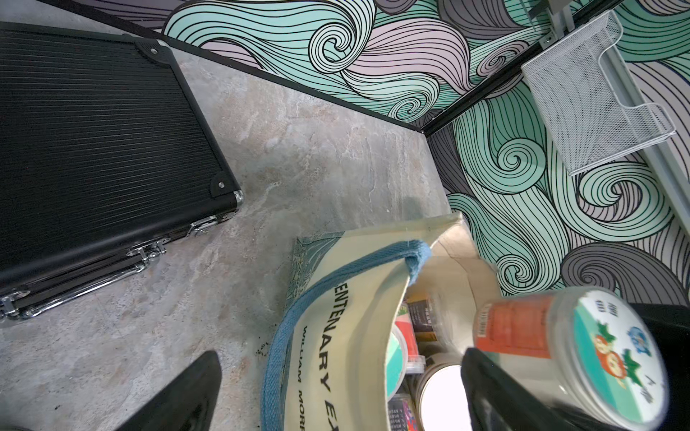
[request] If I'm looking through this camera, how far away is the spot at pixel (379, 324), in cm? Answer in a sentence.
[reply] In this image, the depth of the spot at pixel (379, 324) is roughly 14.3 centimeters.
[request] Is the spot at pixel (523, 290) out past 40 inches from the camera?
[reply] Nope
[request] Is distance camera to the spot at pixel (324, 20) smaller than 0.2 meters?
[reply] Nope
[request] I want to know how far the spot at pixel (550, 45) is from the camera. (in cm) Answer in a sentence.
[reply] Looking through the camera, the spot at pixel (550, 45) is about 58.2 centimeters away.
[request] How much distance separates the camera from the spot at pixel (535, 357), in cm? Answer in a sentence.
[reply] The camera sees the spot at pixel (535, 357) at a depth of 17.1 centimeters.
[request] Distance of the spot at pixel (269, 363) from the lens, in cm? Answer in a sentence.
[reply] Seen from the camera, the spot at pixel (269, 363) lies at a depth of 20.6 centimeters.
